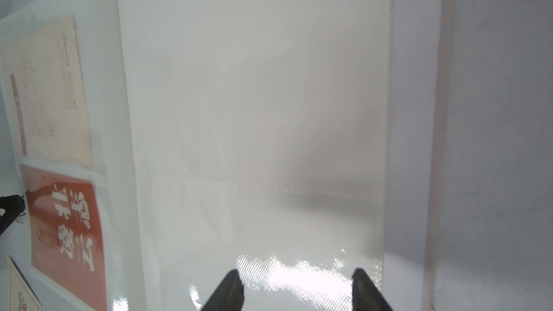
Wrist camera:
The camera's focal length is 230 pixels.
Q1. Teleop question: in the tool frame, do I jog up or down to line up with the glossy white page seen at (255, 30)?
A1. up

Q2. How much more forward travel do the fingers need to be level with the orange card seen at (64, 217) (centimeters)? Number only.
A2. 9.0

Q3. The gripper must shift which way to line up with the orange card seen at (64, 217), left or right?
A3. left

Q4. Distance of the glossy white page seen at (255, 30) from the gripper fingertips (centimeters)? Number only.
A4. 11.5

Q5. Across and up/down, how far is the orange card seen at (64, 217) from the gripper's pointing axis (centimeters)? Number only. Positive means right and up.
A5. [-19.9, -4.9]

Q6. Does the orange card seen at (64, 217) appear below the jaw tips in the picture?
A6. no

